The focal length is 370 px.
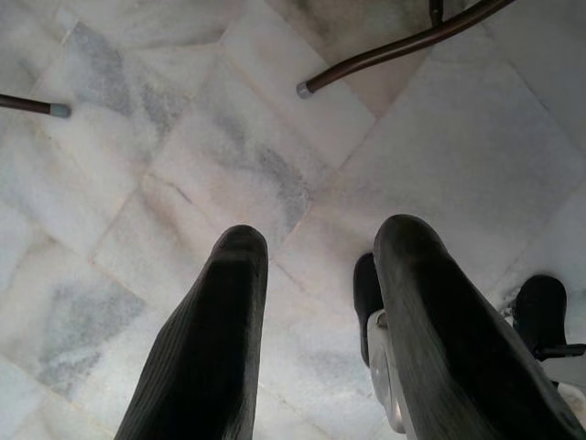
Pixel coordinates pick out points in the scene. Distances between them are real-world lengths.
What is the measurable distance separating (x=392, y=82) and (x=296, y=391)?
578mm

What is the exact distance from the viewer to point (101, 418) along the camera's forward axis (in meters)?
0.715

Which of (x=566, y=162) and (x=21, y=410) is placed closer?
(x=566, y=162)

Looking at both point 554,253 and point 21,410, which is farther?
point 21,410

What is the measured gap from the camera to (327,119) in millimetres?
664

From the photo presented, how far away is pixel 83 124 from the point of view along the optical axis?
0.713m

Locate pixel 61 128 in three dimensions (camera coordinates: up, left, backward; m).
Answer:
(0.177, 0.453, -0.718)

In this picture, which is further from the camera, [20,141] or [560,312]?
[20,141]

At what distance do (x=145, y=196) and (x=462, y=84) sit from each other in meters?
0.606

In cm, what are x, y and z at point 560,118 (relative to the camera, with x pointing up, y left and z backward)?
(17.1, -45.1, -62.4)

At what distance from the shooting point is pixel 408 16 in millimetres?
643

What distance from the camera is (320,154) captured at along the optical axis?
2.186 ft

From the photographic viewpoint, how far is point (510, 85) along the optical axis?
630 mm

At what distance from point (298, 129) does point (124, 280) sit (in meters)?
0.432

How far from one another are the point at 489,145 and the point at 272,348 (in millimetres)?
523

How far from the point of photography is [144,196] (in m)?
0.700

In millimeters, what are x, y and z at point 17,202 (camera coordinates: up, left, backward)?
(35, 547, -730)

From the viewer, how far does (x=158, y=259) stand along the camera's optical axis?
0.697 meters

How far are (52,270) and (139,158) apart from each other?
28.1 centimetres

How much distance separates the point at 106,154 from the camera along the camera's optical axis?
70.8 cm

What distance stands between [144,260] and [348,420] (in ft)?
1.556
